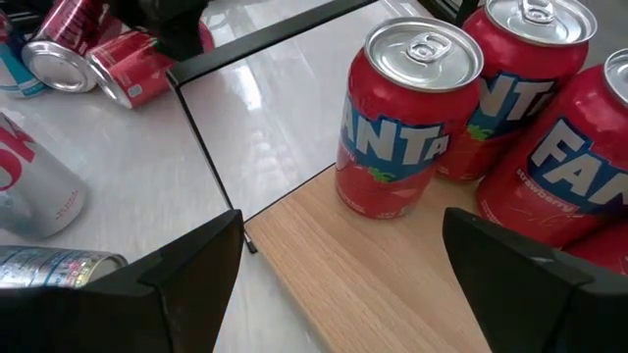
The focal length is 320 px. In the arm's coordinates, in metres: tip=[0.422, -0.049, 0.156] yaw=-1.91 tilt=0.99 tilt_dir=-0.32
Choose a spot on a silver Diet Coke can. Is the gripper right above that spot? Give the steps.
Silver Diet Coke can: at (42, 189)
Where the gripper would land: (331, 313)
Gap right in the image ≈ -0.210 m
Gap up in the image ≈ 0.079 m
Image right, in the arm's axes = (cos(yaw), sin(yaw)) = (cos(-1.91), sin(-1.91)) = (-0.333, -0.943)
Image up, in the arm's axes = (-sin(yaw), cos(yaw)) = (0.943, -0.333)
Move = gap right × image right + gap up × image up = -0.210 × (-0.333, -0.943) + 0.079 × (0.943, -0.333) = (0.144, 0.172) m
Goal = tip + move = (0.422, -0.049) + (0.144, 0.172) = (0.566, 0.123) m
Length of the move = √(0.144² + 0.172²) = 0.224 m
Lined up (within 0.02 m)? 0.224 ≥ 0.02, so no
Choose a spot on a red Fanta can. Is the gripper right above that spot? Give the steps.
Red Fanta can: at (413, 96)
Where the gripper would land: (331, 313)
Gap right in the image ≈ 0.034 m
Gap up in the image ≈ 0.063 m
Image right, in the arm's axes = (cos(yaw), sin(yaw)) = (cos(-1.91), sin(-1.91)) = (-0.333, -0.943)
Image up, in the arm's axes = (-sin(yaw), cos(yaw)) = (0.943, -0.333)
Move = gap right × image right + gap up × image up = 0.034 × (-0.333, -0.943) + 0.063 × (0.943, -0.333) = (0.048, -0.053) m
Goal = tip + move = (0.422, -0.049) + (0.048, -0.053) = (0.470, -0.102) m
Length of the move = √(0.048² + (-0.053)²) = 0.072 m
Lined up (within 0.02 m)? 0.072 ≥ 0.02, so no
